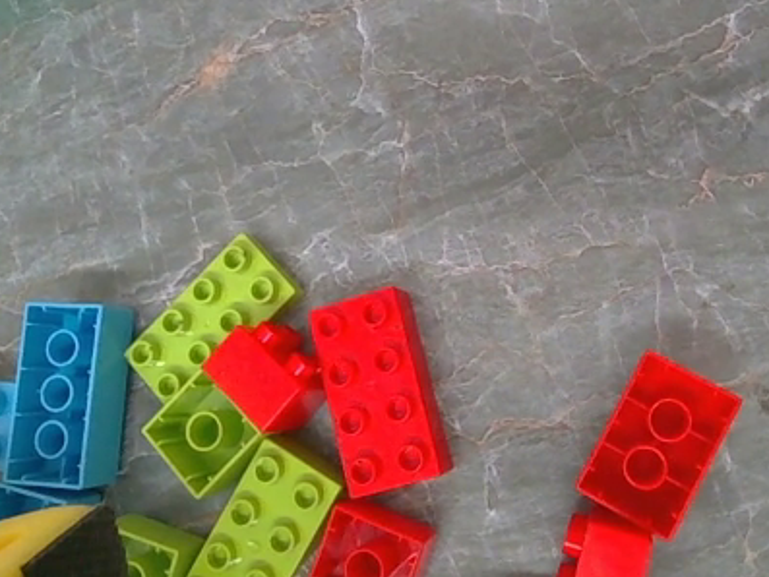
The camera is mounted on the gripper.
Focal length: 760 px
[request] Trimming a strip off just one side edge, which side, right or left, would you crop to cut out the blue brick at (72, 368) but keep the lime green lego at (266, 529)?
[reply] left
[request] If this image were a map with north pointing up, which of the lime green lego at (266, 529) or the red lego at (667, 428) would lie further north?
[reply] the red lego
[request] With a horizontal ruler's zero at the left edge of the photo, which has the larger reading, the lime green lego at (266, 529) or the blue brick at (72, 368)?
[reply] the lime green lego
